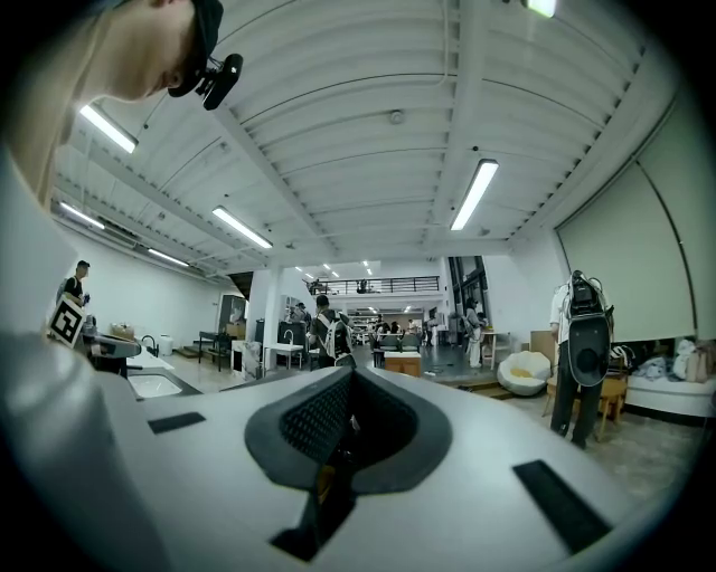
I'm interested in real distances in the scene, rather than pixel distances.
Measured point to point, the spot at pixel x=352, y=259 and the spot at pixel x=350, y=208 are 1.33 m apart.
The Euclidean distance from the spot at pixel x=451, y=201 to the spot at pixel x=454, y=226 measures 0.35 m.
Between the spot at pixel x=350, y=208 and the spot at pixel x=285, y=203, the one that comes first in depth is the spot at pixel x=285, y=203.
